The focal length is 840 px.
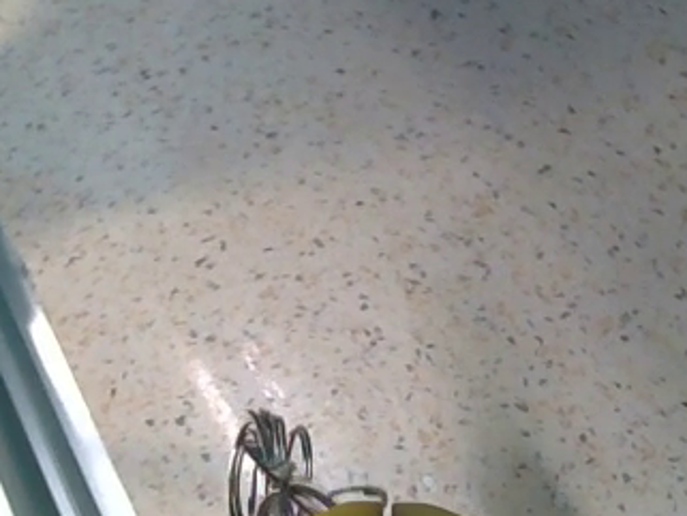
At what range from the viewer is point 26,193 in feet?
1.156

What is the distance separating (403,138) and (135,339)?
0.124 meters

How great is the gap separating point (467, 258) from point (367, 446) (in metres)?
0.070

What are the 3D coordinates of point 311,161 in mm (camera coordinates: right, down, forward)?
(-11, -35, 306)

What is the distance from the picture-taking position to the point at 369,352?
11.09 inches

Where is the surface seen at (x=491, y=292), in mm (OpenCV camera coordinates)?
(48, 11, 271)

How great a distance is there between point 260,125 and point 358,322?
3.42 inches

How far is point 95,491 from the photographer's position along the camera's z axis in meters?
0.312

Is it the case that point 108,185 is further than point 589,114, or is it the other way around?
point 108,185

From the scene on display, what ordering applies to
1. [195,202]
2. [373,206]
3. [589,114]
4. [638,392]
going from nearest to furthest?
[638,392] < [589,114] < [373,206] < [195,202]

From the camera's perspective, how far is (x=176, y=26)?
0.344 metres

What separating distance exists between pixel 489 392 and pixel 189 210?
13.3 cm

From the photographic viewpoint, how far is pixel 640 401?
246mm

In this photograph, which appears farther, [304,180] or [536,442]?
[304,180]

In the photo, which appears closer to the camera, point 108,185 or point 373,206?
point 373,206

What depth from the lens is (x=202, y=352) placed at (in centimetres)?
30.5

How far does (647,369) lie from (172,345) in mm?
165

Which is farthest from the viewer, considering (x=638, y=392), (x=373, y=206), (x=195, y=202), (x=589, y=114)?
(x=195, y=202)

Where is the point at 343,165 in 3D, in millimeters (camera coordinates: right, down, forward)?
(0, -33, 301)

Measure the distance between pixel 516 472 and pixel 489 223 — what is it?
0.261ft

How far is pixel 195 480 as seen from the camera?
11.60 inches

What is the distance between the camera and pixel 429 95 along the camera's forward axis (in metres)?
0.294

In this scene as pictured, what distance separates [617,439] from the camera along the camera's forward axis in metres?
0.247
